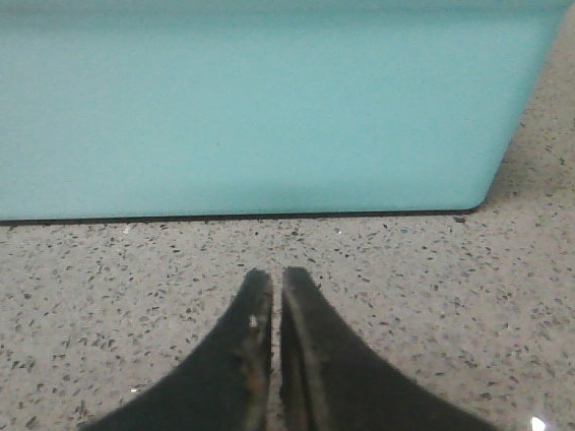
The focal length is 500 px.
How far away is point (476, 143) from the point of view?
0.191 m

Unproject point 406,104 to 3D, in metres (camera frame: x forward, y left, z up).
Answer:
(0.177, -0.042, 0.039)

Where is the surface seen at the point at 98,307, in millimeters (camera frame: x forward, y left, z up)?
(174, 65, -32)

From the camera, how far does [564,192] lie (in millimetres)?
236

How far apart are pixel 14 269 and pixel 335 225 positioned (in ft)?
0.411

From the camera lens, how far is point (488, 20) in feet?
0.521

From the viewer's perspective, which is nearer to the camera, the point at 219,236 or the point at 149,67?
the point at 149,67

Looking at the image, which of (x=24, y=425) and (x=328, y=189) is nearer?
(x=24, y=425)

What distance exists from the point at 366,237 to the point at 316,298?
11.4 cm

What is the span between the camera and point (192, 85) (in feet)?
0.549

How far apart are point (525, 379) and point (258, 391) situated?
0.125 m

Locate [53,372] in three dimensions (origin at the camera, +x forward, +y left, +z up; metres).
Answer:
(0.155, 0.071, -0.048)

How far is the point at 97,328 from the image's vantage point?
6.61 inches

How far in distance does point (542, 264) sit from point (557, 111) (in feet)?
0.480

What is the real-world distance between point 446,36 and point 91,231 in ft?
0.499

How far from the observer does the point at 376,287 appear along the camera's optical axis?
0.187 m

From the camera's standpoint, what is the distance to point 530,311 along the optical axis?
180mm

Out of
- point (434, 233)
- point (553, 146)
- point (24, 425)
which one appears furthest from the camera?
point (553, 146)

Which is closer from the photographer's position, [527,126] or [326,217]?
[326,217]

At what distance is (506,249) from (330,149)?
0.270ft

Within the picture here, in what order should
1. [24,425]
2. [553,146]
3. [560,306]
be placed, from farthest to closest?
[553,146]
[560,306]
[24,425]

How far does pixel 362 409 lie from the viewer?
0.198ft

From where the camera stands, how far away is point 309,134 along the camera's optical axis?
183 millimetres
